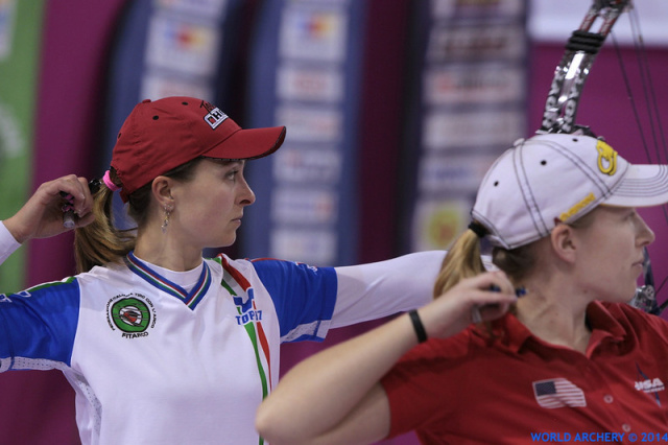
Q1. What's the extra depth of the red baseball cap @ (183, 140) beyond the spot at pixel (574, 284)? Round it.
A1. 1 ft

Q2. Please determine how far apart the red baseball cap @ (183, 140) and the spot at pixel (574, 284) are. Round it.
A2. 2 ft

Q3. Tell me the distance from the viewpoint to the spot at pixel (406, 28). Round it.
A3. 8 ft

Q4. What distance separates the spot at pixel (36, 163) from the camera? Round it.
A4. 8 ft

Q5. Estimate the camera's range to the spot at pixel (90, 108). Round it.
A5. 8 ft

